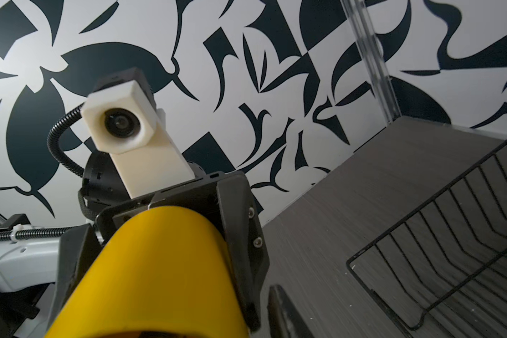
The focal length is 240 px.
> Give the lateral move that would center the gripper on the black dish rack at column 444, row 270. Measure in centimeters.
32.8cm right
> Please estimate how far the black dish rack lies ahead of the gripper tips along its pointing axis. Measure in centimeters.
~19.6cm
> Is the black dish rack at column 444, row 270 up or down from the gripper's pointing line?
down
